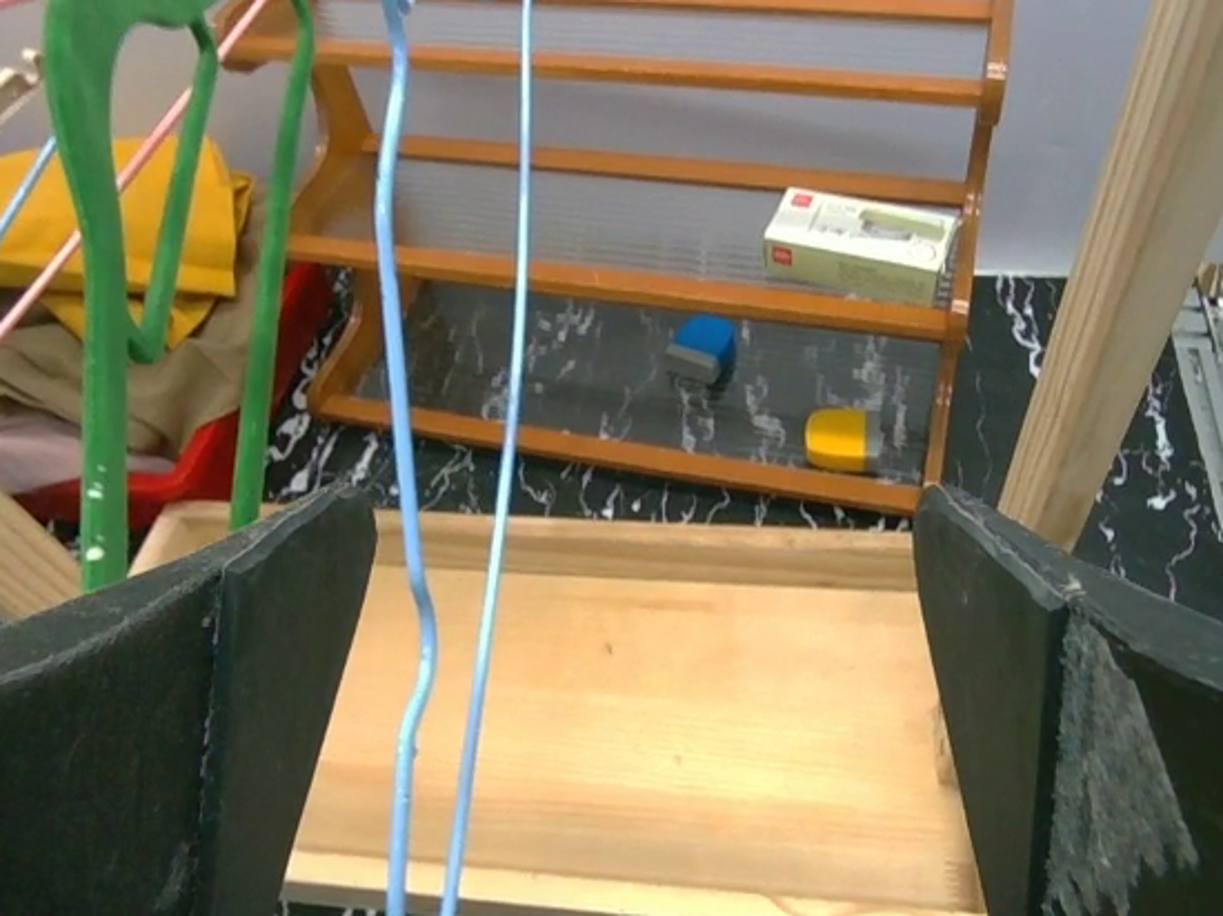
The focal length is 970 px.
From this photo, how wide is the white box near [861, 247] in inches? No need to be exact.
Around 2 inches, I'd say.
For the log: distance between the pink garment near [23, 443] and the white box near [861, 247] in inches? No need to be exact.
About 23 inches.
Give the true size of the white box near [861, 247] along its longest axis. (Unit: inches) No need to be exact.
4 inches.
